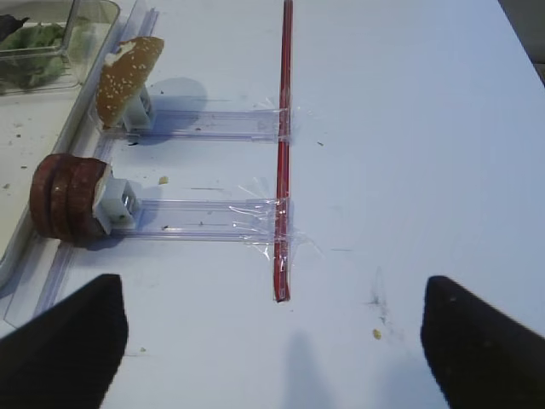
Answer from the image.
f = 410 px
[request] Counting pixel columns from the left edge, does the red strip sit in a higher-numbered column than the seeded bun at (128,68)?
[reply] Yes
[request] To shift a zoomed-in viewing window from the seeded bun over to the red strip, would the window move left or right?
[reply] Right
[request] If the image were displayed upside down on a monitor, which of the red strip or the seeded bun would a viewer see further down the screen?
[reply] The seeded bun
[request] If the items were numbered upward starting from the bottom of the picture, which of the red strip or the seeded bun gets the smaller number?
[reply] The red strip
